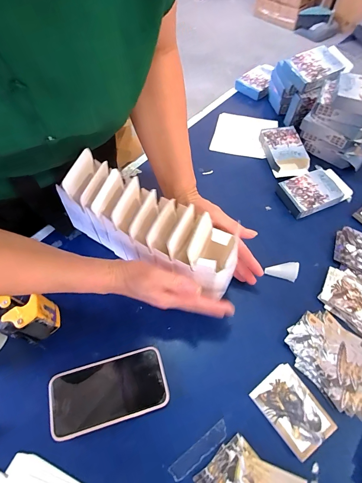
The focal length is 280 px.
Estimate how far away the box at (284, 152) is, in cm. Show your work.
Opposite edges: (274, 128), (296, 176)
Physical size across the view ≈ 11.4 cm
Apparent size = √((296 - 274)² + (176 - 128)²) = 53 px
Distance = focal length × physical size / apparent size = 280 × 11.4 / 53 = 60.2 cm
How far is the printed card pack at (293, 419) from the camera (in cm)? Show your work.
Opposite edges: (266, 377), (319, 446)
Physical size across the view ≈ 11.5 cm
Apparent size = √((319 - 266)² + (446 - 377)²) = 87 px
Distance = focal length × physical size / apparent size = 280 × 11.5 / 87 = 37.0 cm
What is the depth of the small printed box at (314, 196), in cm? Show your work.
Opposite edges: (283, 203), (342, 180)
Physical size across the view ≈ 12.5 cm
Apparent size = √((342 - 283)² + (203 - 180)²) = 63 px
Distance = focal length × physical size / apparent size = 280 × 12.5 / 63 = 55.6 cm
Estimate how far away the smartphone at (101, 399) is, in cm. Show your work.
Opposite edges: (49, 412), (165, 376)
Physical size across the view ≈ 16.3 cm
Apparent size = √((165 - 49)² + (412 - 376)²) = 121 px
Distance = focal length × physical size / apparent size = 280 × 16.3 / 121 = 37.7 cm
